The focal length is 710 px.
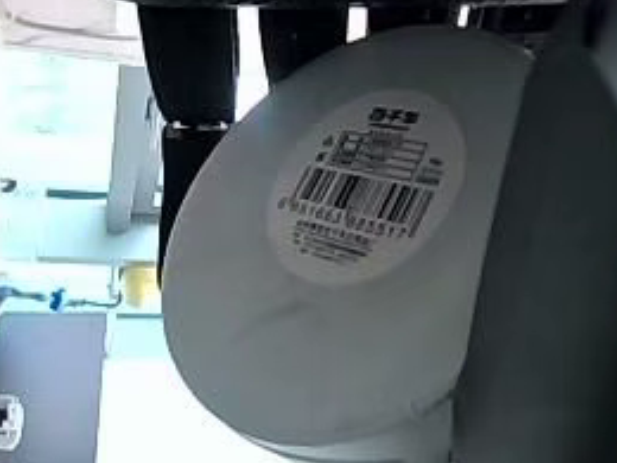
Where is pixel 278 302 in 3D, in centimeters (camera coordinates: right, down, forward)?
(-0.3, 0.9, 8.9)

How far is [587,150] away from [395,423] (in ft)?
0.13

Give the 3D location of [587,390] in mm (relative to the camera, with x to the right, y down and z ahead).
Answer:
(19, 11, 48)

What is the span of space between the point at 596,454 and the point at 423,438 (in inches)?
1.08

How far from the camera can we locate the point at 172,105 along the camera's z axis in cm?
13.6

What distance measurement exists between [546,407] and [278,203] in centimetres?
5.1

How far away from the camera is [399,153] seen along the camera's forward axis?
0.09 metres

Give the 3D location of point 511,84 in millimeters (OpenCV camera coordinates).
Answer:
(25, -18, 84)

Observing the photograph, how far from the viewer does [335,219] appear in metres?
0.09

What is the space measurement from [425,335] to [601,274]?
3.2cm

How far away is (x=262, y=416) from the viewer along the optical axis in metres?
0.08

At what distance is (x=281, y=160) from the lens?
9.9 centimetres

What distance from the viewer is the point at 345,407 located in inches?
3.05

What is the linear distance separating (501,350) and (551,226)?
0.045ft

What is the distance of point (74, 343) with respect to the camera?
1.23m

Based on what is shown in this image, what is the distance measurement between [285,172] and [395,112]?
0.02m

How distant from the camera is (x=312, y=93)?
10.1cm

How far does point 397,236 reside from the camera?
8.4 cm
